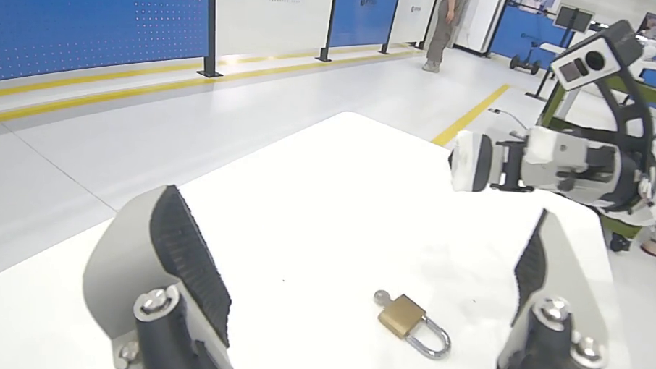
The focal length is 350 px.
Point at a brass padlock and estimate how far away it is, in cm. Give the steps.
Position in the image: (400, 316)
Edge pixels: (375, 295), (448, 353)
Span in pixels = √((448 - 375)² + (353 - 295)²) = 93 px
Real span ≈ 9.5 cm
Depth = focal length · real span / span in pixels = 350 · 9.5 / 93 = 35.8 cm
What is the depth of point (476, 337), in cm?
36.8
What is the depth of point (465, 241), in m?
0.51
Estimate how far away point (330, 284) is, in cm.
38.2
